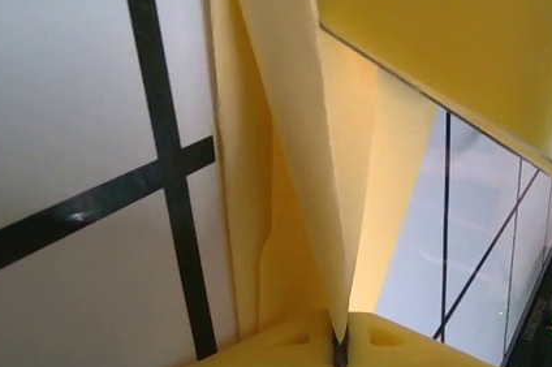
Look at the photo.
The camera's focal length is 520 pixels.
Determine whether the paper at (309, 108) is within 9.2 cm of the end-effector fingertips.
Yes.
